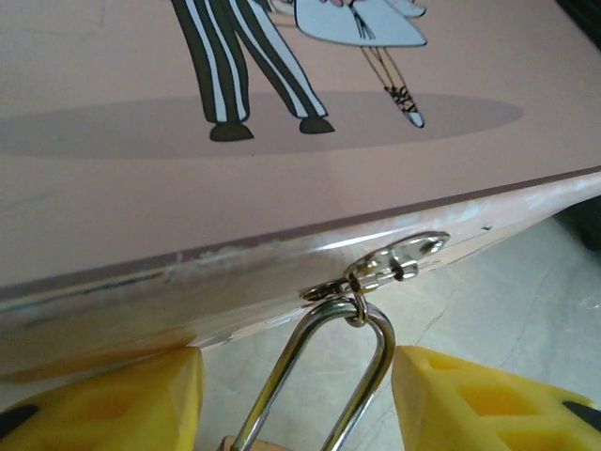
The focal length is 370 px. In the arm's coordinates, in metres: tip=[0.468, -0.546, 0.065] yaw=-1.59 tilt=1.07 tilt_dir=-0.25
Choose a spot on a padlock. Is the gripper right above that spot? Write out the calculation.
Padlock: pixel (349, 309)
Spot straight below the gripper: (260, 386)
Gap right in the image ~ 0.003 m
Gap up in the image ~ 0.007 m
Image right, in the arm's axes = (cos(yaw), sin(yaw)) = (cos(-1.59), sin(-1.59)) = (-0.019, -1.000)
Image up, in the arm's axes = (-sin(yaw), cos(yaw)) = (1.000, -0.019)
Move = gap right * image right + gap up * image up = 0.003 * (-0.019, -1.000) + 0.007 * (1.000, -0.019) = (0.007, -0.003) m
Target = tip + move = (0.468, -0.546) + (0.007, -0.003) = (0.475, -0.549) m
Length of the move = sqrt(0.007**2 + (-0.003)**2) = 0.008 m
Lined up (within 0.02 m)? 0.008 < 0.02, so yes
